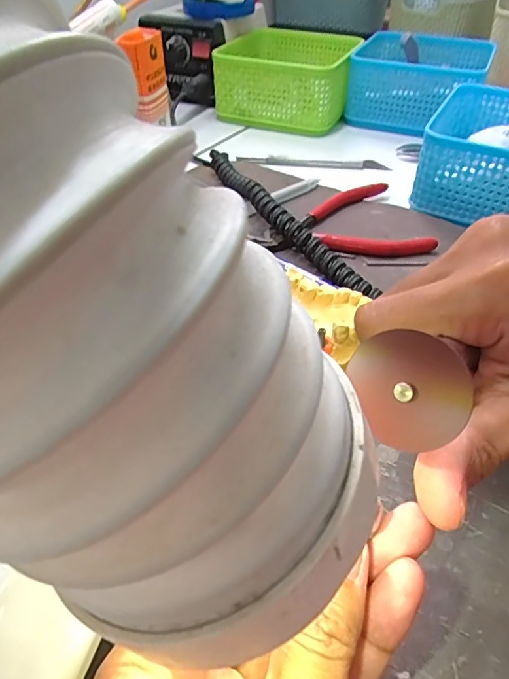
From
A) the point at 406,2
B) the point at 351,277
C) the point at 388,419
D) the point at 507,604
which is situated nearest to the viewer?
the point at 388,419

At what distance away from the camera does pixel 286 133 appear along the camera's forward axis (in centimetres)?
50.6

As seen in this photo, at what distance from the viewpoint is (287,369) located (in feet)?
0.225

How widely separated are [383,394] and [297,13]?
781mm

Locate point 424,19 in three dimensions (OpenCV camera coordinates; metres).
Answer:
(0.216, -0.407, 0.627)

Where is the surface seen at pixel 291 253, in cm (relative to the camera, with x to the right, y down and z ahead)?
(2.5, -5.9, 33.9)

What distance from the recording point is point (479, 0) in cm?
58.5

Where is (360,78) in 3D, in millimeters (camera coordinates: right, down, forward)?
(104, -257, 486)

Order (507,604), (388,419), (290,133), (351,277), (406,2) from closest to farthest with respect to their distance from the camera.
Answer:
(388,419) → (507,604) → (351,277) → (290,133) → (406,2)

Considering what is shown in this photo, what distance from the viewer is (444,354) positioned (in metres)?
0.122

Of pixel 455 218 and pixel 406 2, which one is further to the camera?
pixel 406 2

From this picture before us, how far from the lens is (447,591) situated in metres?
0.183

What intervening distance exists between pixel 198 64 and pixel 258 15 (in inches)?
4.56

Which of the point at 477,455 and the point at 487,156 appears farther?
the point at 487,156

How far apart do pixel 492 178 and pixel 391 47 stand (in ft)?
0.970

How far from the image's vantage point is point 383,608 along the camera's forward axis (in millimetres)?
130

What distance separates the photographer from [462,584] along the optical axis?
0.605ft

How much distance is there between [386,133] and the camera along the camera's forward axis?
505mm

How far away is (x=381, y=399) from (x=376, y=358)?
0.037 feet

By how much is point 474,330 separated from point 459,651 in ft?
0.361

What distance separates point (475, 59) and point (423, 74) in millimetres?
127

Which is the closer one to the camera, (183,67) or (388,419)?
(388,419)

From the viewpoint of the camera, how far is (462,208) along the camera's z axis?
14.20 inches
